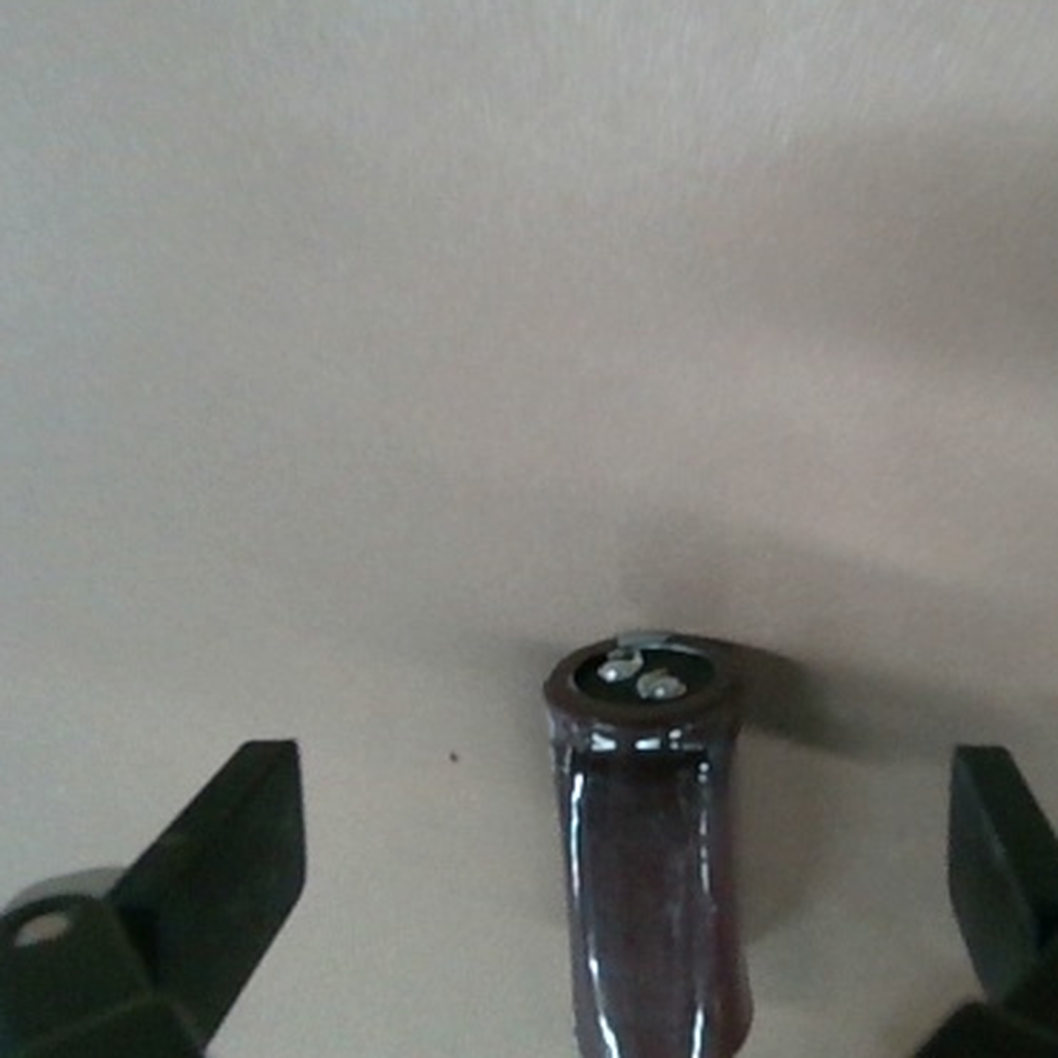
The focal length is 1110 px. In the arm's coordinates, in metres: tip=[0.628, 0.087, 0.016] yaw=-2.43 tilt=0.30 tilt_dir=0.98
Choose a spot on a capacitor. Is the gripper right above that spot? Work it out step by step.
Capacitor: at (644, 833)
Where the gripper would land: (625, 805)
Gap right in the image ≈ 0.006 m
Gap up in the image ≈ 0.001 m
Image right, in the arm's axes = (cos(yaw), sin(yaw)) = (cos(-2.43), sin(-2.43)) = (-0.757, -0.653)
Image up, in the arm's axes = (-sin(yaw), cos(yaw)) = (0.653, -0.757)
Move = gap right × image right + gap up × image up = 0.006 × (-0.757, -0.653) + 0.001 × (0.653, -0.757) = (-0.004, -0.005) m
Goal = tip + move = (0.628, 0.087) + (-0.004, -0.005) = (0.624, 0.082) m
Length of the move = √((-0.004)² + (-0.005)²) = 0.006 m
Lined up (within 0.02 m)? 0.006 < 0.02, so yes
